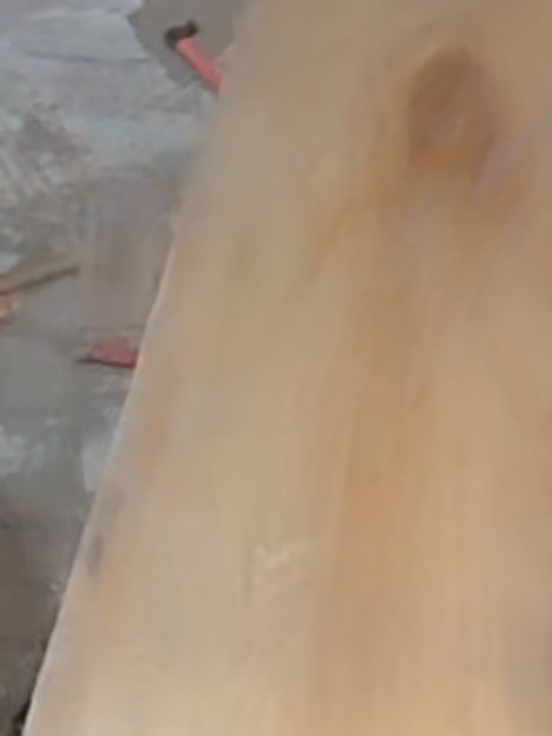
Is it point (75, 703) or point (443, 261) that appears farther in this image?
point (443, 261)

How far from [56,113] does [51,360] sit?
389 millimetres

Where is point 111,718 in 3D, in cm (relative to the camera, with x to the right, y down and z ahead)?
(-6.7, 14.5, 52.7)

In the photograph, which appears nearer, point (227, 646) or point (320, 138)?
point (227, 646)

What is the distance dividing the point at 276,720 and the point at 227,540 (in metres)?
0.083

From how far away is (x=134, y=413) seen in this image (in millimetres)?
605

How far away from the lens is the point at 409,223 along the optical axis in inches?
24.41

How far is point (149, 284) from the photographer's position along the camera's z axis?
1.555 meters

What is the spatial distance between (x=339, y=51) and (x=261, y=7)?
0.077 meters

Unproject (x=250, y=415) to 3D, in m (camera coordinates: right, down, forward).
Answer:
(-0.012, 0.022, 0.587)

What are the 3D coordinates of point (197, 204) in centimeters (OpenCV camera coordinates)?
(-4.3, -9.1, 66.9)

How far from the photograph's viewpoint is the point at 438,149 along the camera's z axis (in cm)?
64.1

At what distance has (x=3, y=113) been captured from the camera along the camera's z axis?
170.0 cm

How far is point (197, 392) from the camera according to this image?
60.1cm

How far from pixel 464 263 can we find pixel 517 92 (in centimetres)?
11.6

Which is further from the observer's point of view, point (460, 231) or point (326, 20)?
point (326, 20)

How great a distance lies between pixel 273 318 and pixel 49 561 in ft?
2.730

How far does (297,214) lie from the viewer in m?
0.637

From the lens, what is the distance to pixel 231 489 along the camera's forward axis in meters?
0.569

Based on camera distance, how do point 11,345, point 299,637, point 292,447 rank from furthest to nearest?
point 11,345 → point 292,447 → point 299,637

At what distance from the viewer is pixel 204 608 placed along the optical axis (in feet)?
1.759

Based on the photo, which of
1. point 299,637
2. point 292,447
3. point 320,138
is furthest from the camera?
point 320,138

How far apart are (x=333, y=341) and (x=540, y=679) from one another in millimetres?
193
